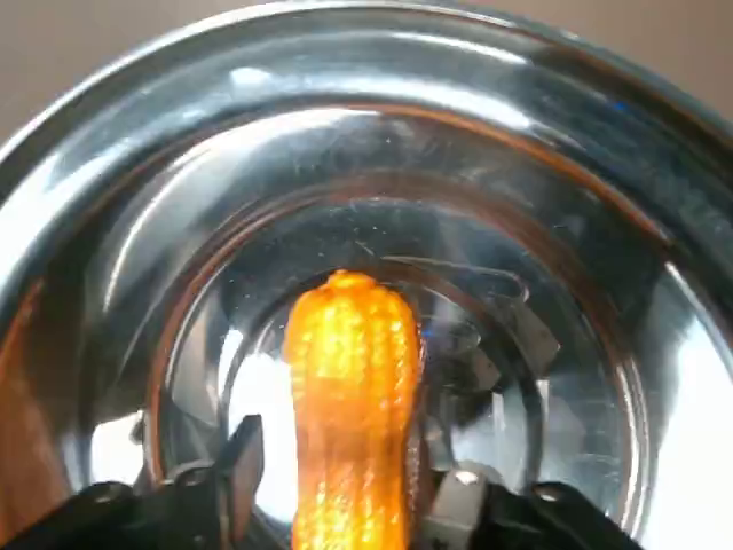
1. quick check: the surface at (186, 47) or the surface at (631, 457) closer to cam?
surface at (186, 47)
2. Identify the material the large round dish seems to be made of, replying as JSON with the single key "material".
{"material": "metal"}
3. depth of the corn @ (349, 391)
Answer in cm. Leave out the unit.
19.4
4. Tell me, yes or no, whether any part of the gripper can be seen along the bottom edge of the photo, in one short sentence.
Yes, parts of the gripper can be seen there.
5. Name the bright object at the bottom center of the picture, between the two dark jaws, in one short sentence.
It looks like an orange-yellow toy ear of corn.
